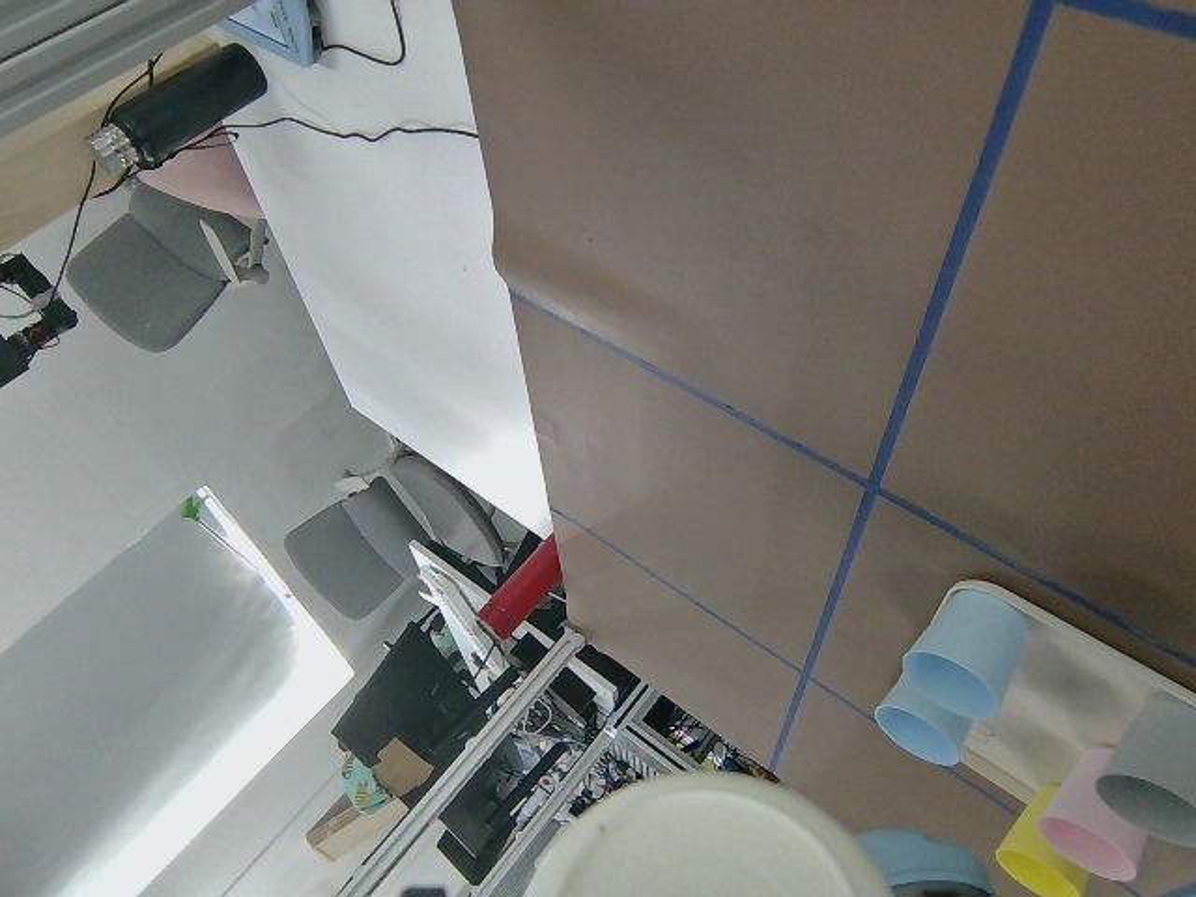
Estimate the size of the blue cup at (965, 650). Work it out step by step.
Real span ≈ 9.7 cm
Opposite edges: (944, 706), (987, 594)
Span in pixels = √((987 − 944)² + (706 − 594)²) = 120 px
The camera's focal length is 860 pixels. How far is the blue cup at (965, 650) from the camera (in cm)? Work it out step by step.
Depth = focal length × real span / span in pixels = 860 × 9.7 / 120 = 69.5 cm
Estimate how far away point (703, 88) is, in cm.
54.0
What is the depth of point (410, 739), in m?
2.18
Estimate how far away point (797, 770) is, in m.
1.26
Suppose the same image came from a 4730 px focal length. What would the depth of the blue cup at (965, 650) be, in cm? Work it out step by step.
Depth = focal length × real span / span in pixels = 4730 × 9.7 / 120 = 382.3 cm
